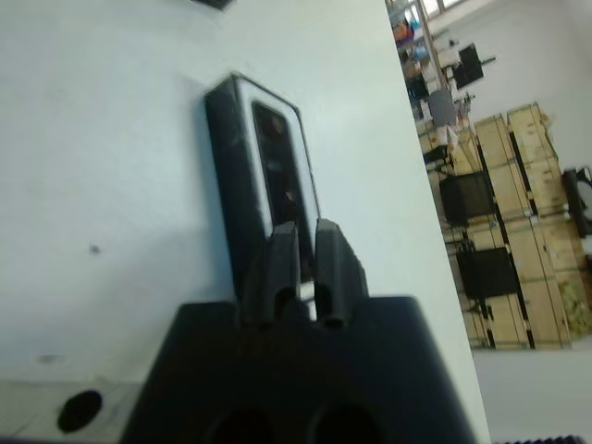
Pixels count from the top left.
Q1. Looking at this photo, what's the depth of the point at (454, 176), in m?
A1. Somewhere near 2.385 m.

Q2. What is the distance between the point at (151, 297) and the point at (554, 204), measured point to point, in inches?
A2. Roughly 124.7 in.

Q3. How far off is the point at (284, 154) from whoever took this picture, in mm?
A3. Approximately 133 mm.

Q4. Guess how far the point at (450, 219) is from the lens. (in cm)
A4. About 238.5 cm from the camera.

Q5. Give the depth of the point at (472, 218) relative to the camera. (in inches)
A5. Roughly 92.6 in from the viewpoint.

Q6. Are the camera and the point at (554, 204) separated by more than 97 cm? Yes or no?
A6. yes

